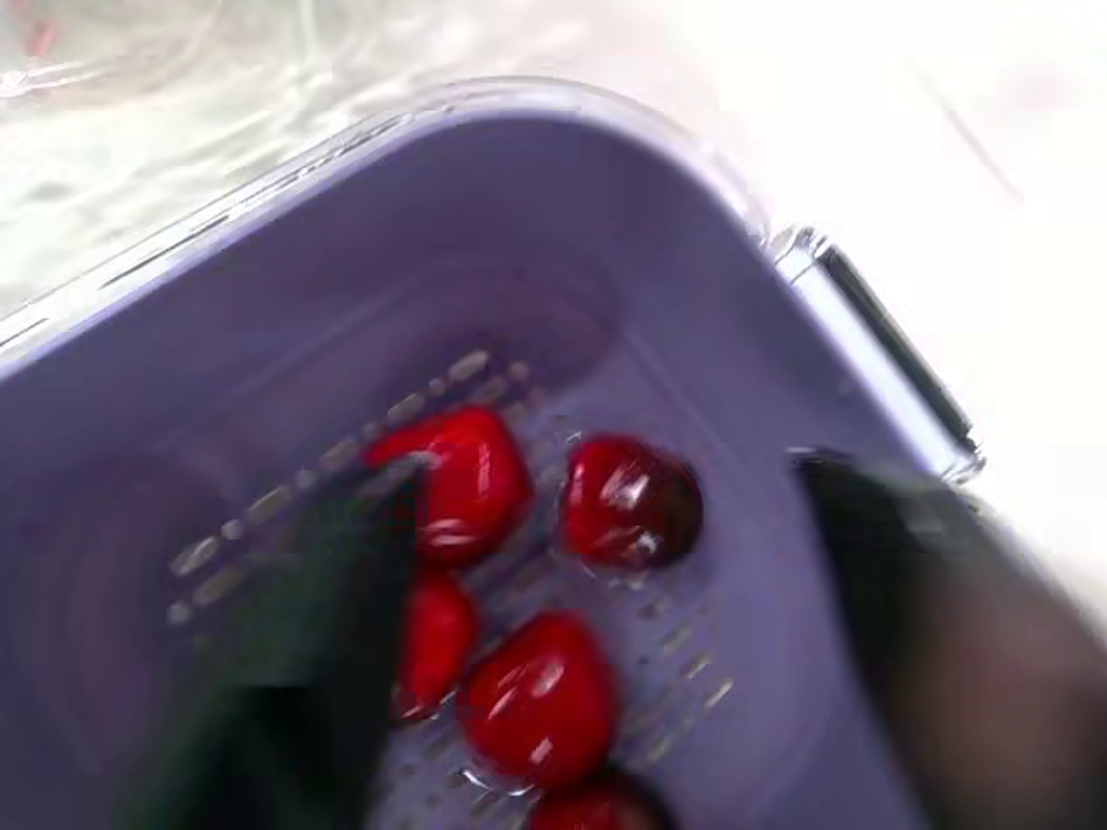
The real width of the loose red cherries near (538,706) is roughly 3.2 cm.
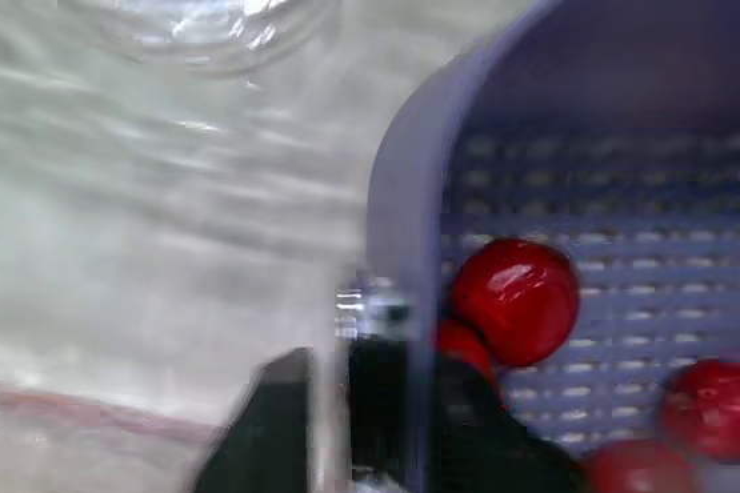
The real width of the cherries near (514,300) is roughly 2.6 cm.
